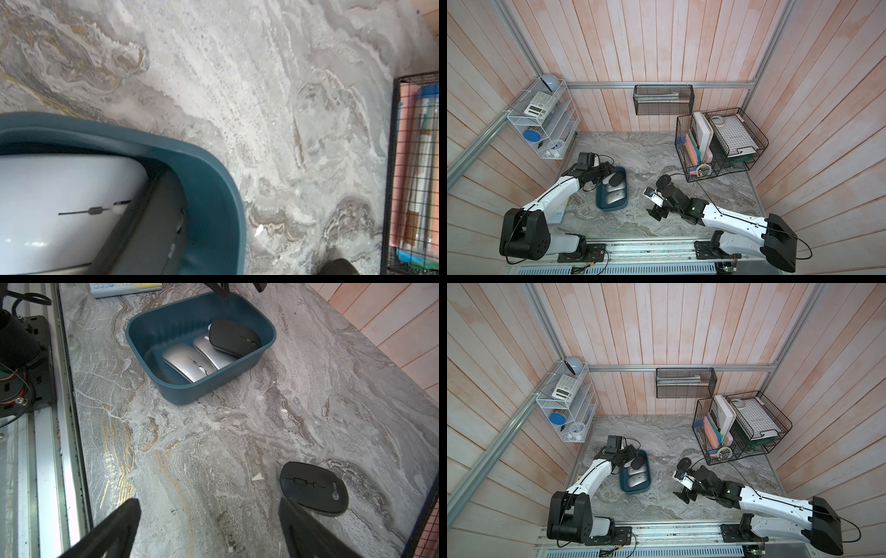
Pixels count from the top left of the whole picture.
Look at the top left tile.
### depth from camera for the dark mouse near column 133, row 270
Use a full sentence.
Looking through the camera, the dark mouse near column 133, row 270 is about 13.7 centimeters away.

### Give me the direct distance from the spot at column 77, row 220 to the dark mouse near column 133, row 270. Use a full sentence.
The distance separating the spot at column 77, row 220 and the dark mouse near column 133, row 270 is roughly 4.0 centimeters.

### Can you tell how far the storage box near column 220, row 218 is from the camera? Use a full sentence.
The camera sees the storage box near column 220, row 218 at a depth of 18.0 centimeters.

